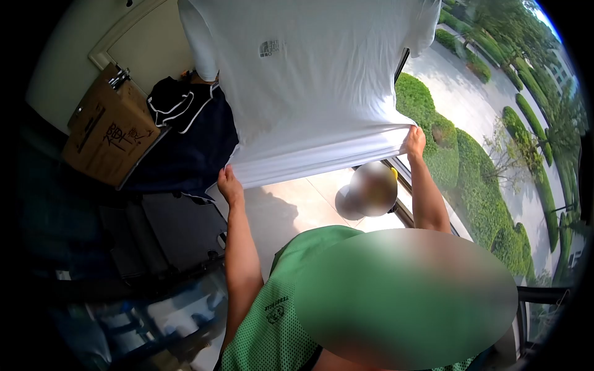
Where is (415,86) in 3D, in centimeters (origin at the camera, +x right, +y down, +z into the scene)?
(256.7, -208.4, 344.7)

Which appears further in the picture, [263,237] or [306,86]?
[263,237]

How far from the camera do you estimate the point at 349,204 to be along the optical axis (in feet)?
4.24

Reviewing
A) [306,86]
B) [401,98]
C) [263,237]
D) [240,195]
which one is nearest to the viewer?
[306,86]

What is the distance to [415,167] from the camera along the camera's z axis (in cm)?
41.5

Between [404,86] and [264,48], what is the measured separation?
14.361 feet

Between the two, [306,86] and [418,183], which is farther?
[418,183]

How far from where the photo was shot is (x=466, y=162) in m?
4.05

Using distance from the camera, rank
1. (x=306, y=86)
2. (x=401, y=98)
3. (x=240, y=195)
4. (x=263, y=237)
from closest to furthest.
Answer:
(x=306, y=86)
(x=240, y=195)
(x=263, y=237)
(x=401, y=98)

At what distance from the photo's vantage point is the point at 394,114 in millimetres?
455

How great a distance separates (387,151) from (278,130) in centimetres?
29.4

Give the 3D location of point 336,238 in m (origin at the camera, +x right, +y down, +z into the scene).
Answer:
(0.073, 0.132, 0.400)

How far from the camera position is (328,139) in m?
0.45

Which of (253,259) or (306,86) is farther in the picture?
(253,259)

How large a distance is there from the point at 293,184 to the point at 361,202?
1.628ft

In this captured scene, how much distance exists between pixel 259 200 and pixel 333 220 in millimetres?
548

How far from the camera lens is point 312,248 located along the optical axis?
0.38 metres

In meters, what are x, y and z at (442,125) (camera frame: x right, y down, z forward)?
(3.816, -1.442, 4.048)

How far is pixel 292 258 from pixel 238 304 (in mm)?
143

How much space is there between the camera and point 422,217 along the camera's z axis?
0.33 m

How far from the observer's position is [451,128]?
3786mm

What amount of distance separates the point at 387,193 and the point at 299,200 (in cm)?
61.1

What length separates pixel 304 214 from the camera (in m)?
1.31
